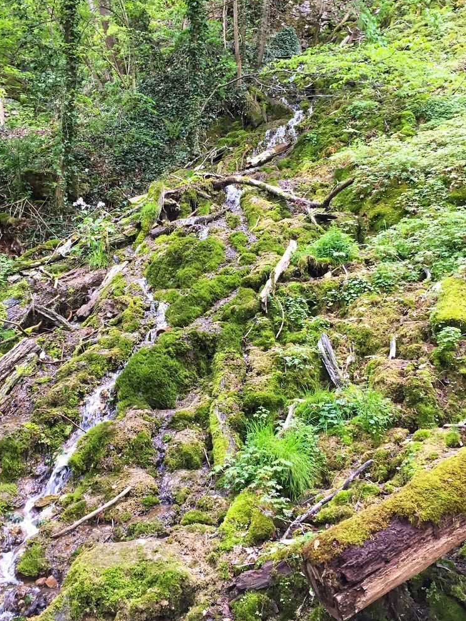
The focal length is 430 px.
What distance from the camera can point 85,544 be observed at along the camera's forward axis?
414 centimetres

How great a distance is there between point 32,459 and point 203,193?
23.0ft

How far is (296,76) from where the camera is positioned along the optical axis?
13.3 meters

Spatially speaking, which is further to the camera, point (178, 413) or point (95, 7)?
point (95, 7)

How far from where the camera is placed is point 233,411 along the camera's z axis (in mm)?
4806

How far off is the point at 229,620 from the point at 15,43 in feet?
47.6

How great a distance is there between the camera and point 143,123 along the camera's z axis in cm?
1396

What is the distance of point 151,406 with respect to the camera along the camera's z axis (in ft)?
18.2

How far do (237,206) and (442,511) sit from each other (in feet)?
26.7

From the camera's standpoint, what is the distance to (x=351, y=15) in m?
17.9

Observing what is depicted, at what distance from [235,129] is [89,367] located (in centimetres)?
1098

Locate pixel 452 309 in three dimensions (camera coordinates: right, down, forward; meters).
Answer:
(2.21, -0.01, 4.53)

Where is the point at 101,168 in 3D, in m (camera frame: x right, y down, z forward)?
(-4.17, -4.48, 13.35)

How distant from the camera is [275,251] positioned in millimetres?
7364

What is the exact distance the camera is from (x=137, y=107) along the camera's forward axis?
14412 millimetres

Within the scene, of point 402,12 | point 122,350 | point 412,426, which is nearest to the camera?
point 412,426

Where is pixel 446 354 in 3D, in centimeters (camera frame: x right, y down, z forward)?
(202, 42, 427)

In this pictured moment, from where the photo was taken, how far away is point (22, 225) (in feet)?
37.2

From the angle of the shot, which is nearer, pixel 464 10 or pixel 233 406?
pixel 233 406

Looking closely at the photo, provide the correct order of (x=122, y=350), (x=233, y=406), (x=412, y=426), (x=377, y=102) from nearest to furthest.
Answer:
1. (x=412, y=426)
2. (x=233, y=406)
3. (x=122, y=350)
4. (x=377, y=102)

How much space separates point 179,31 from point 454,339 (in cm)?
1429

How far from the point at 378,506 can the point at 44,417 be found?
4.56 m

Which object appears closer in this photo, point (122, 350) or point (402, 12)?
point (122, 350)
